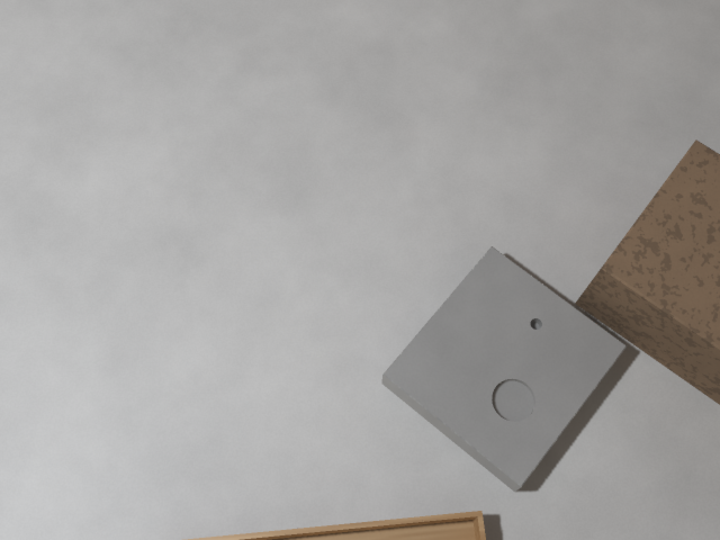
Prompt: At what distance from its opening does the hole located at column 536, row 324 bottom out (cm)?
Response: 0.5

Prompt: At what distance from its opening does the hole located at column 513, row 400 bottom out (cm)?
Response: 0.3

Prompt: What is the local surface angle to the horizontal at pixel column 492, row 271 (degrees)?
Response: 0

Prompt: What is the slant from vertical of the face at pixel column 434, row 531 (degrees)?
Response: 90

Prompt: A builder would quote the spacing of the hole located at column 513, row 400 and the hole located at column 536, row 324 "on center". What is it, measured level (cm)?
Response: 3.5

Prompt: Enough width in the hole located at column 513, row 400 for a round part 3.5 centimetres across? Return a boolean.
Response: false

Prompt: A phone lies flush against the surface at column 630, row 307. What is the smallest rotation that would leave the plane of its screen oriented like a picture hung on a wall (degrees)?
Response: 0

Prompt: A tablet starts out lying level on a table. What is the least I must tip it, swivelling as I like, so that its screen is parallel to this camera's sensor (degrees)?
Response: 21

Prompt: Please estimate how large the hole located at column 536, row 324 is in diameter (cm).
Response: 0.5

